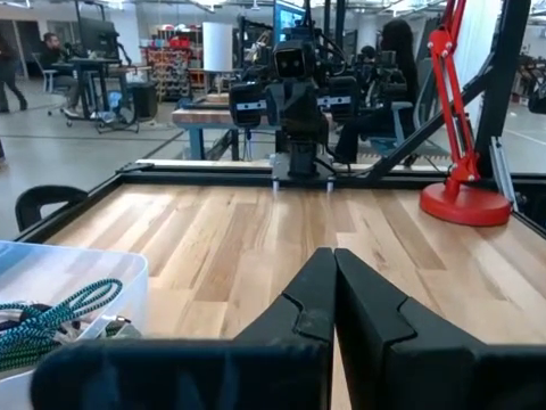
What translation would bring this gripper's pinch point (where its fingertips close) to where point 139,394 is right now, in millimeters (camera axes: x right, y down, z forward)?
(-31, -2, -72)

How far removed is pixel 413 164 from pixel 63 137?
17.050 feet

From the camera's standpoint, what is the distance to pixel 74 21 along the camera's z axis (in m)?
4.912

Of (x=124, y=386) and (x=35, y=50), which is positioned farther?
(x=35, y=50)

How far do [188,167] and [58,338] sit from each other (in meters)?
0.548

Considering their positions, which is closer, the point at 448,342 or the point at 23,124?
the point at 448,342

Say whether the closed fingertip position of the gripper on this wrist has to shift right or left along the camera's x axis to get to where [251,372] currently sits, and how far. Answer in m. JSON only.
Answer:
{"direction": "left", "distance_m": 0.020}

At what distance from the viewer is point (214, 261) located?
1.566ft

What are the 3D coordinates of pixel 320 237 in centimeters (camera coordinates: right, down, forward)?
(7.0, 4.8, 53.9)

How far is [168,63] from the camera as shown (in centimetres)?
515.1

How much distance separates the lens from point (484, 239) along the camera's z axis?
1.731ft

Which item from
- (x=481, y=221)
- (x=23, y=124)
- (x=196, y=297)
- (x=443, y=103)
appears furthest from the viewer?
(x=23, y=124)

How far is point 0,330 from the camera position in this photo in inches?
11.73

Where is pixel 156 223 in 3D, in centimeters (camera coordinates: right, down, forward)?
(-18.1, 2.9, 58.9)

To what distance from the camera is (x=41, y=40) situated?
492.7 cm

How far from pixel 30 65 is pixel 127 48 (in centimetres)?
125.2

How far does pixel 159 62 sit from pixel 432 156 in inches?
200.48

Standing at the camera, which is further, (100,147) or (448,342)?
(100,147)

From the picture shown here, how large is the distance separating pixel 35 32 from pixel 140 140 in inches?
76.13

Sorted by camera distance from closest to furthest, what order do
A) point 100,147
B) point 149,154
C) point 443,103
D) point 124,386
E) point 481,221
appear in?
point 124,386 → point 481,221 → point 443,103 → point 149,154 → point 100,147

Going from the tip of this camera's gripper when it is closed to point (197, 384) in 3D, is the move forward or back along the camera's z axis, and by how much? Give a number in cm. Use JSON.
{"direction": "back", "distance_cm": 7.3}

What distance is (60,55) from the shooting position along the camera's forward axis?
5.001m

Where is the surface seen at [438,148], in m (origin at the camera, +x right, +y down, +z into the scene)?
(0.366, -0.125, 0.788)

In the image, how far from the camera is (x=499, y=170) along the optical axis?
0.669 m

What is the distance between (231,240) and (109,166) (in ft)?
12.044

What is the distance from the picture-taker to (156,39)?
5077 mm

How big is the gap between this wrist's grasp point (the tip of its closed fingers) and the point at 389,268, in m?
0.378
